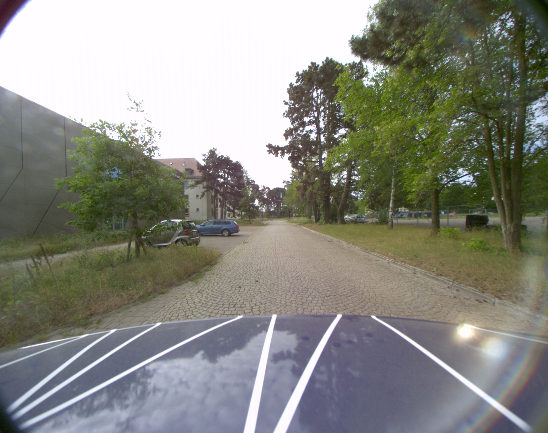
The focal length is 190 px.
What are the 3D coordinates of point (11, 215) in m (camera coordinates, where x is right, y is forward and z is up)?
(-17.19, 12.56, 0.17)

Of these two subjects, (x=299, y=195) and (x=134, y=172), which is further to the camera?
(x=299, y=195)

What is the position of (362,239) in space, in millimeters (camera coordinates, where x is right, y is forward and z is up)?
(4797, 10605, -1164)

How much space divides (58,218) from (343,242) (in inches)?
849

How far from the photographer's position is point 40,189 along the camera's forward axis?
14148 millimetres

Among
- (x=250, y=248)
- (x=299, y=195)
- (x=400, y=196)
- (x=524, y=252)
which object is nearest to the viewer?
(x=524, y=252)

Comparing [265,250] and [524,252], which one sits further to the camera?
[265,250]

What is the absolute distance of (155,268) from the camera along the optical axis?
5187 mm

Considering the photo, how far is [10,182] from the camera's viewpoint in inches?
493

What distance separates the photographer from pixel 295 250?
31.3ft

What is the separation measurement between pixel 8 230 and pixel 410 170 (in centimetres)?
2396

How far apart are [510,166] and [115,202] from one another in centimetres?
1157

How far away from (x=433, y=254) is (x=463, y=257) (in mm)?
1063

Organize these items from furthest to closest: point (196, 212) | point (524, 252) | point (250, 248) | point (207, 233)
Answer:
point (196, 212) > point (207, 233) > point (250, 248) > point (524, 252)

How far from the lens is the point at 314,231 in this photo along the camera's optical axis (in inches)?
759

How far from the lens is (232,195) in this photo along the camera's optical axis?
46118 millimetres

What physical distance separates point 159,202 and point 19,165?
15603 mm

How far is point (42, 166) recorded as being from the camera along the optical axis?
1429 cm

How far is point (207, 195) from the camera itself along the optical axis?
4879cm

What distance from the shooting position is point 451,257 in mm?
5898

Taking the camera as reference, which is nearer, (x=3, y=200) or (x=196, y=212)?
(x=3, y=200)

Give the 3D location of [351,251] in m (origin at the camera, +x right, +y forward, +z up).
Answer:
(3.66, 9.23, -1.59)

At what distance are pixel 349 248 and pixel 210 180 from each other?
39.3 m
